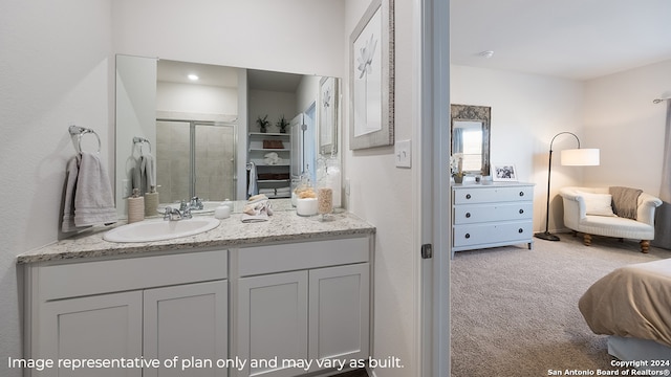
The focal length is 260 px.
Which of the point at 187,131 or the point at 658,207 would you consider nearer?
the point at 187,131

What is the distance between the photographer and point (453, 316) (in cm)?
200

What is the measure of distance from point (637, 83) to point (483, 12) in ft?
10.9

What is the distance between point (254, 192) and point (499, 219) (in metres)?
3.16

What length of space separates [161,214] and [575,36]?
4343 millimetres

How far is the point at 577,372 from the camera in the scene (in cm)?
147

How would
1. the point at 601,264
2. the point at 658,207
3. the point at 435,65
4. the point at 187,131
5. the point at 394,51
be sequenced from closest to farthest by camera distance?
the point at 435,65 < the point at 394,51 < the point at 187,131 < the point at 601,264 < the point at 658,207

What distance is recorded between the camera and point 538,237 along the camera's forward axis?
161 inches

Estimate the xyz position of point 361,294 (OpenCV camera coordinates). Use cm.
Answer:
(14, 60, 144)

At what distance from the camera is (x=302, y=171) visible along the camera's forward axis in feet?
6.45

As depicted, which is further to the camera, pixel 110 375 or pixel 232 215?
pixel 232 215

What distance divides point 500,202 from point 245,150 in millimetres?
3228

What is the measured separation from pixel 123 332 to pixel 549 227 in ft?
18.2

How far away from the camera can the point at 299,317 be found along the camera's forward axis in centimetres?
134

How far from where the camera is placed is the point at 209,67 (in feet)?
5.66

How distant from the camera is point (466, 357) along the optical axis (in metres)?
1.58

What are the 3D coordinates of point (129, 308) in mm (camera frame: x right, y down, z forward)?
(-888, 518, 1109)

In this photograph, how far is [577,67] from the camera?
148 inches

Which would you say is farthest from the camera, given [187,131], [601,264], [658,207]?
[658,207]

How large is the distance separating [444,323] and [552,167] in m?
4.61

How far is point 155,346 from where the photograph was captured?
3.77ft

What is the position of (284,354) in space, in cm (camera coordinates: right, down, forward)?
(-26, 86, 133)

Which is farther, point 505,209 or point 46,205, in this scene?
point 505,209
